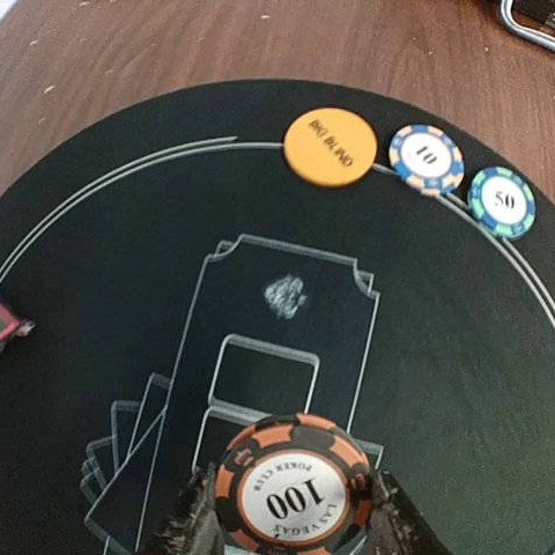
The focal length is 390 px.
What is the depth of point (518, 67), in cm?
21.5
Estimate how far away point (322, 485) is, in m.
0.085
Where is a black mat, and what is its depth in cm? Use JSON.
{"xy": [488, 382], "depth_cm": 17.0}
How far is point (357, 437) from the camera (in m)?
0.168
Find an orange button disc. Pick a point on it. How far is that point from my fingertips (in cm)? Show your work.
Where the fingertips would meet: pixel (294, 490), depth ≈ 9.3 cm
Orange button disc: pixel (330, 146), depth ≈ 19.8 cm
Ahead = object depth - fingertip depth = 19.8 - 9.3 = 10.5 cm
Right of the fingertips ≈ 2.0 cm
Down from the fingertips ≈ -12.9 cm
Distance = sqrt(ahead^2 + right^2 + down^2) = sqrt(10.5^2 + 2.0^2 + (-12.9)^2) = 16.8 cm
